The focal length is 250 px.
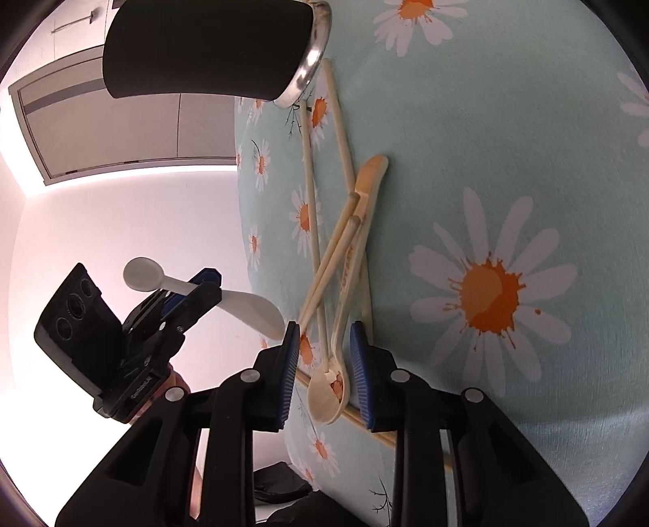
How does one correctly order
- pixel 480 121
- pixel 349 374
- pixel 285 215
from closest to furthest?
pixel 480 121
pixel 349 374
pixel 285 215

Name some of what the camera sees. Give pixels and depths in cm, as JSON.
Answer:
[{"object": "cream spoon", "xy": [331, 389], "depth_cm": 15.4}]

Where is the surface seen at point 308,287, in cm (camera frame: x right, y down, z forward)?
(-0.9, 1.3, 18.1)

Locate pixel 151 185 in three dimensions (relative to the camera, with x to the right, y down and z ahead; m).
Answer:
(-1.139, -0.559, 1.318)

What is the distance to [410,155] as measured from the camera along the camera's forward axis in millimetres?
89

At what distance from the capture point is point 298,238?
18.8 cm

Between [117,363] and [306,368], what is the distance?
0.149m

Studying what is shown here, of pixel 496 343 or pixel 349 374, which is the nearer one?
pixel 496 343

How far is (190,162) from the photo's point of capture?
1399mm

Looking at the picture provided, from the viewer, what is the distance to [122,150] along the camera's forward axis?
1034 mm

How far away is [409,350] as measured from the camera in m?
0.101

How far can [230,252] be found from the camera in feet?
4.858

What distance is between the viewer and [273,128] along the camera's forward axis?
0.227 metres

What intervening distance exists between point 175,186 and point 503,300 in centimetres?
178.4

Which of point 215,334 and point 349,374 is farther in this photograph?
point 215,334

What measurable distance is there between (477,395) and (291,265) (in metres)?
0.169

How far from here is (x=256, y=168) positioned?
283 mm

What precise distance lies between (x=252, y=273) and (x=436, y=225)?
10.78 inches
